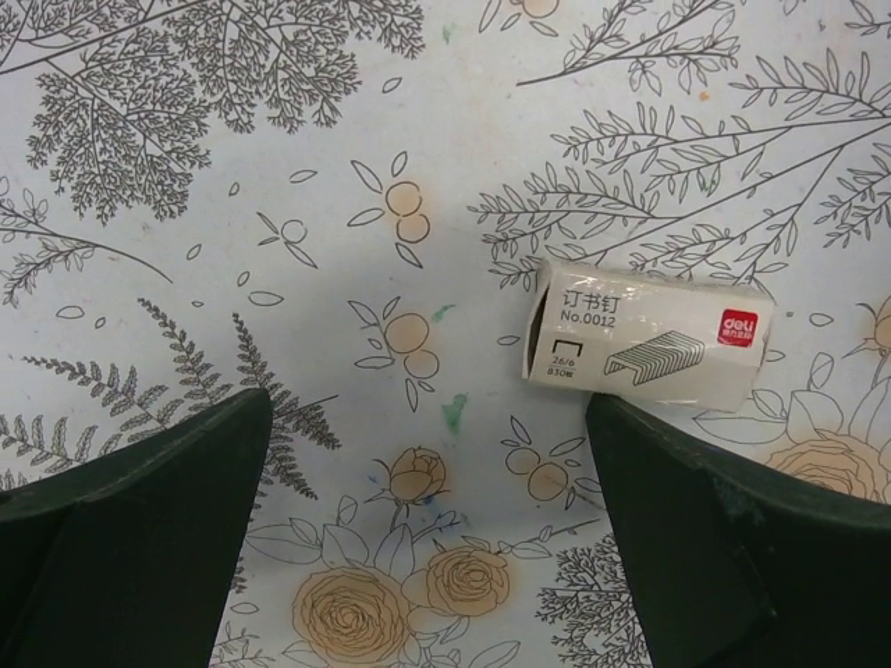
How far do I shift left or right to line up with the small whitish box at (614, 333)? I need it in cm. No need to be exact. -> right: 4
